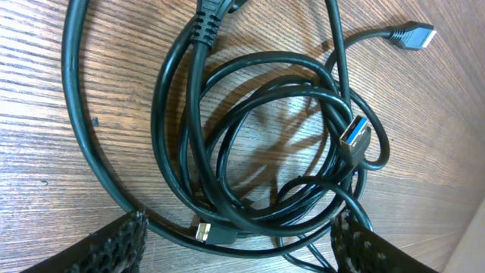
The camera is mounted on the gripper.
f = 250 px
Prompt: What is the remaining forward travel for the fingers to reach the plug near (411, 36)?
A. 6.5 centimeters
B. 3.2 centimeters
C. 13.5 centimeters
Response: C

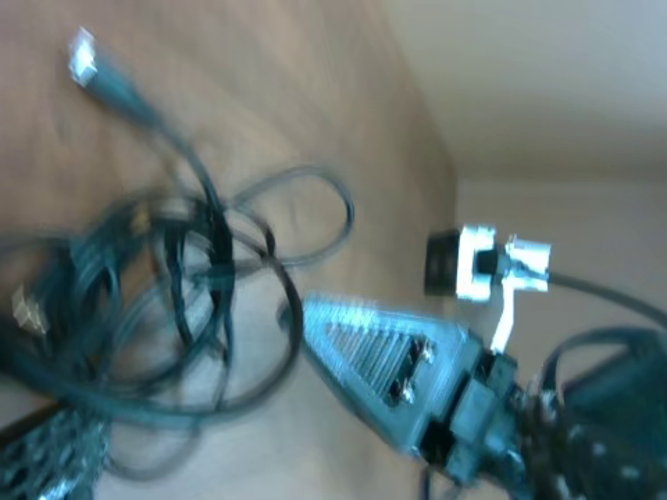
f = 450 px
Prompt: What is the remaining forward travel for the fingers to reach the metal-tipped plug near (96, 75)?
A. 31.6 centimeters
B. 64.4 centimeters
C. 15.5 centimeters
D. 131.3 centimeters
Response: C

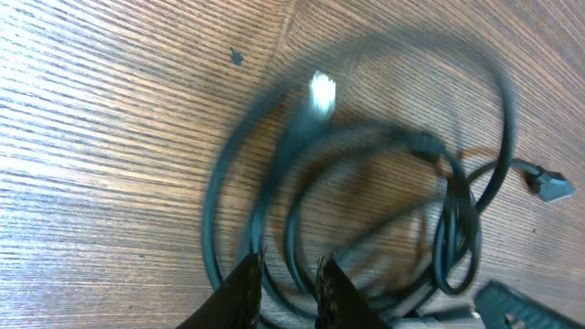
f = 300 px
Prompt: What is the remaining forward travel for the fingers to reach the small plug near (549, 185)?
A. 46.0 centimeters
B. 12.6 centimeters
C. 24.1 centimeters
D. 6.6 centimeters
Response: B

